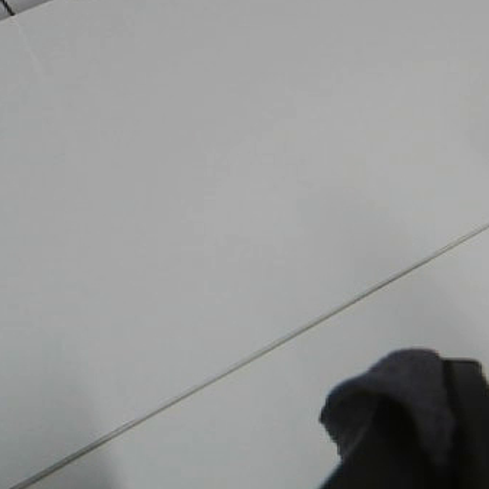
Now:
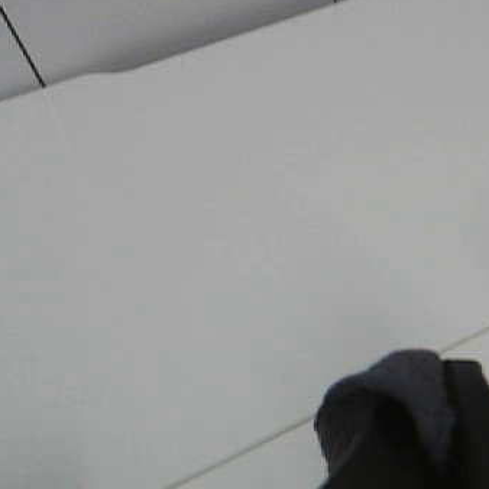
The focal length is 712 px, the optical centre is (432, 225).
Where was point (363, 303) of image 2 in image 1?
[363, 206]
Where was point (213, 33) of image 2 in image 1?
out of view
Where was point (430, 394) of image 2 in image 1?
on the gripper
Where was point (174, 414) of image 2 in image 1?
[174, 330]
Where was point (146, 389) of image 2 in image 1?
[143, 308]
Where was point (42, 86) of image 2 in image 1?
[11, 14]
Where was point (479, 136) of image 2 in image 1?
[475, 27]
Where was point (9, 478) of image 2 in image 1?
[9, 404]
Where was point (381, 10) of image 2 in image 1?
out of view
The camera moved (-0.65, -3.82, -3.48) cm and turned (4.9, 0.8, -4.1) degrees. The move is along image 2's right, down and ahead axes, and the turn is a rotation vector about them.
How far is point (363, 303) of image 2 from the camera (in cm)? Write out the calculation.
In image 1: (363, 206)
Lens distortion: small
Without the rotation = (363, 206) rotated by (-4.9, -0.8, 4.1) degrees = (352, 262)
Shift in y = 262 − 303 = -41 px
Pixels from centre = 262 − 225 = 37 px
Depth = (focal length × move down − pixels from centre × move ahead) ÷ shift = (712 × (-3.82) − 37 × (-3.48)) ÷ (-41) = (-2719.84 − (-128.76)) ÷ (-41) = -2591.08 ÷ (-41) = 63.2 cm
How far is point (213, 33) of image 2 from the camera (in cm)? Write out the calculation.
In image 1: out of view, so can't triangulate
Depth ≈ 99.6 cm
